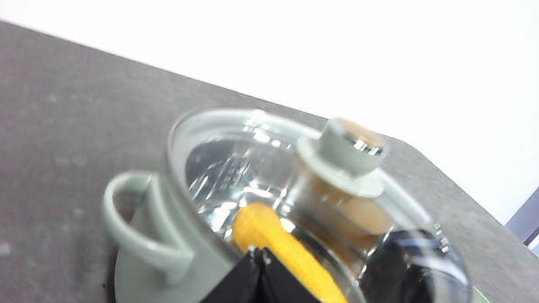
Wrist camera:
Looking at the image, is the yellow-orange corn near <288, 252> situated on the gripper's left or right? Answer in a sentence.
In this image, the yellow-orange corn near <288, 252> sits on the gripper's right.
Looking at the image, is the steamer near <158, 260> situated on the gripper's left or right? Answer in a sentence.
In this image, the steamer near <158, 260> sits on the gripper's left.
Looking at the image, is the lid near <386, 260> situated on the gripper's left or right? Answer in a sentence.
In this image, the lid near <386, 260> sits on the gripper's right.
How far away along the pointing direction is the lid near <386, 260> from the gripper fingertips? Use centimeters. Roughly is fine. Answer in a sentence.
The remaining forward travel before the fingers are even with the lid near <386, 260> is 20 centimeters.
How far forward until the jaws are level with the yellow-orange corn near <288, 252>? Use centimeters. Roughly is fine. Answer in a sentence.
For the fingertips to be even with the yellow-orange corn near <288, 252>, the arm must advance 17 centimeters.
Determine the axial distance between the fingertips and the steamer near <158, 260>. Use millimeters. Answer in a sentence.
Along where the gripper points, the separation between its tips and the steamer near <158, 260> is 70 millimeters.
